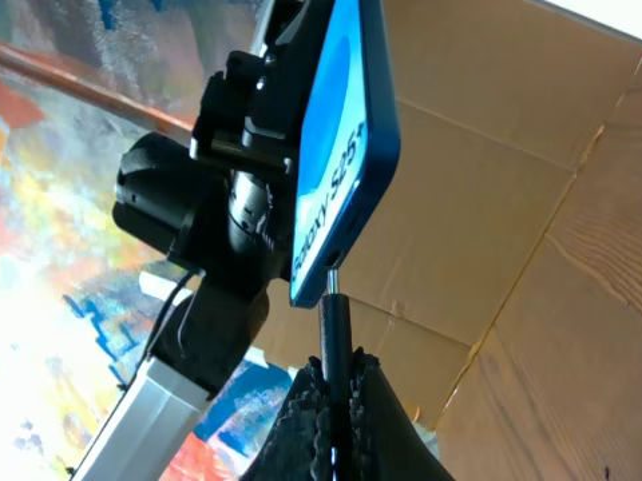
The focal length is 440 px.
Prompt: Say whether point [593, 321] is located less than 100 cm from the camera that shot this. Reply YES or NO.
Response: YES

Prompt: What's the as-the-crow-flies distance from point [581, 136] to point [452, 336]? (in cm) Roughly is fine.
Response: Roughly 44 cm.

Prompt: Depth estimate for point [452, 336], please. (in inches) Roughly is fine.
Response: It's about 35 in away.

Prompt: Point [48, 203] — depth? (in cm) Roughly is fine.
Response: I'd say 100 cm.

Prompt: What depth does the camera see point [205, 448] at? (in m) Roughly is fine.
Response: Somewhere near 1.05 m.

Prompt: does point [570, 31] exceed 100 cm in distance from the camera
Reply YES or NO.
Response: NO

